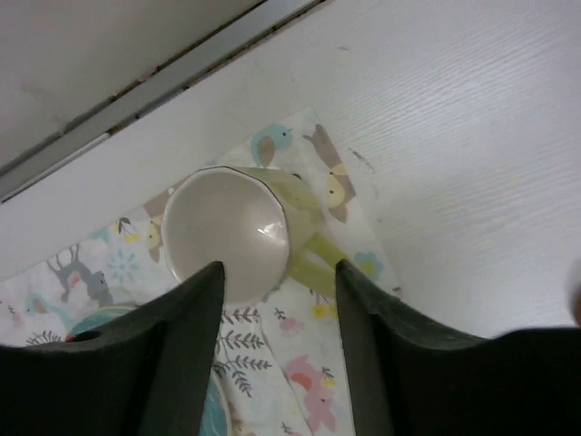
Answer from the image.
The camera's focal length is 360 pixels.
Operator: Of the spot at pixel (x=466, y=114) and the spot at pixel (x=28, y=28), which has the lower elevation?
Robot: the spot at pixel (x=466, y=114)
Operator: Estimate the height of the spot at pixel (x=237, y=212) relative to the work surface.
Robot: about 0.101m
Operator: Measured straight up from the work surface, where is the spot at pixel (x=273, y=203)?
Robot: about 0.109m
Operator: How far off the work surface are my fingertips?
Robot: about 0.154m
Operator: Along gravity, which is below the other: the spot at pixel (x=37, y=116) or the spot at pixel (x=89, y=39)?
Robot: the spot at pixel (x=37, y=116)
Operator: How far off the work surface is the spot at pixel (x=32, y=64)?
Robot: about 0.075m
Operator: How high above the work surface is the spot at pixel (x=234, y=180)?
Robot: about 0.109m
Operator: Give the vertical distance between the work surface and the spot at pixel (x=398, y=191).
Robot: about 0.000m
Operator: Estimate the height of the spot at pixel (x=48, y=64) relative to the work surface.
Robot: about 0.066m
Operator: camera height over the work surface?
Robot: about 0.290m
